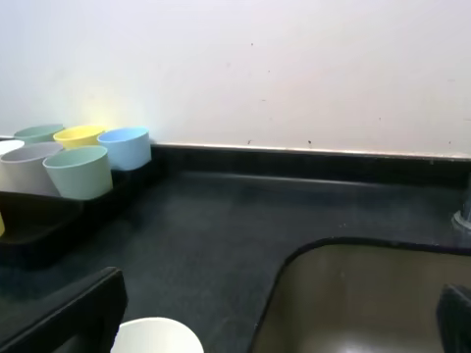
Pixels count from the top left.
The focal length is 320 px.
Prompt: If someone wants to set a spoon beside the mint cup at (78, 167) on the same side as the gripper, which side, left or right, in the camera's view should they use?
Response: right

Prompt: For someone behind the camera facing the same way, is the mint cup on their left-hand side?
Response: yes

